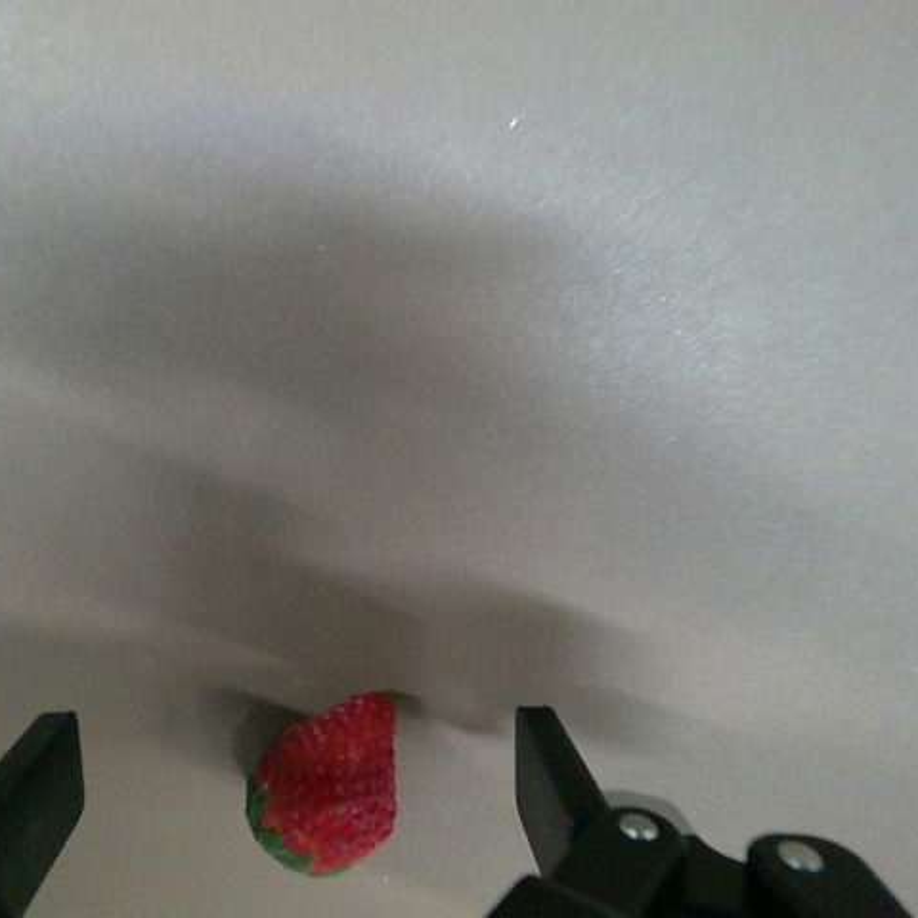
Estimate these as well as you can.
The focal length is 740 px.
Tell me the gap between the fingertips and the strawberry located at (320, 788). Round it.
2 centimeters
